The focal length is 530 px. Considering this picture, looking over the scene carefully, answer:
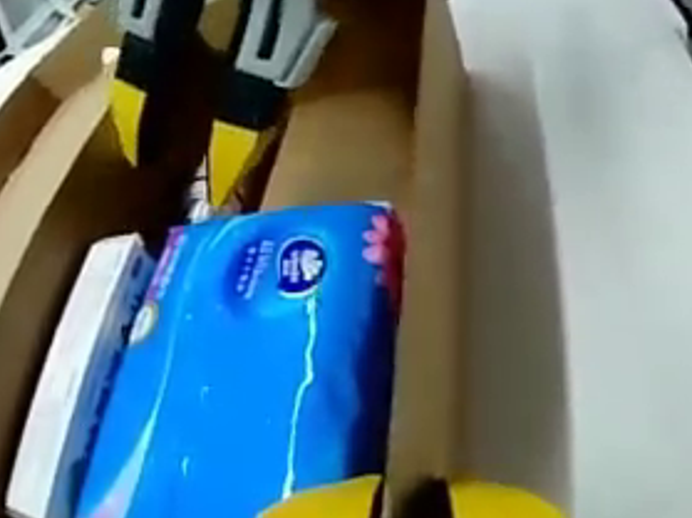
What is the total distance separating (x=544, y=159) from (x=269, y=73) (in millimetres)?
138

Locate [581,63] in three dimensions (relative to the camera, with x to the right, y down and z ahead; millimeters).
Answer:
(137, -117, 271)

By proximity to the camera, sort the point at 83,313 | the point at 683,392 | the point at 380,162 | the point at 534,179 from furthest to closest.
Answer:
the point at 380,162, the point at 534,179, the point at 83,313, the point at 683,392

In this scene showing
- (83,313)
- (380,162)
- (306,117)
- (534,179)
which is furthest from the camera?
(306,117)

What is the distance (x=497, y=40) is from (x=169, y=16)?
0.214 meters

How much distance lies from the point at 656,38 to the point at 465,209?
0.187 metres

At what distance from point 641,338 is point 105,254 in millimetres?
212

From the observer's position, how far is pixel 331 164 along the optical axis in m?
0.276

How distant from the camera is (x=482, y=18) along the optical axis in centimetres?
33.3

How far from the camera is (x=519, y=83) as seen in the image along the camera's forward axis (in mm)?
277

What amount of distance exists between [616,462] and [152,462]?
150 millimetres

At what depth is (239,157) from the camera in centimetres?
20.8

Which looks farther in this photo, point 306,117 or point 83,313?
point 306,117

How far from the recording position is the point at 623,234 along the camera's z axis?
0.199m

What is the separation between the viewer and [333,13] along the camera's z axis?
26.8cm

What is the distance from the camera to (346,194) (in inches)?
10.22

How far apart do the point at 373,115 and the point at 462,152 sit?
73mm

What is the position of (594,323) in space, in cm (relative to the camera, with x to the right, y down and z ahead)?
(9.4, 2.5, 18.3)

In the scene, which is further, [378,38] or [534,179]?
[378,38]

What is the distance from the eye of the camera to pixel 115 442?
0.152 meters

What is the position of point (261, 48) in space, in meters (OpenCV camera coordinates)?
(-0.033, -0.079, 0.183)

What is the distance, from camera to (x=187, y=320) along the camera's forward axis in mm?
167
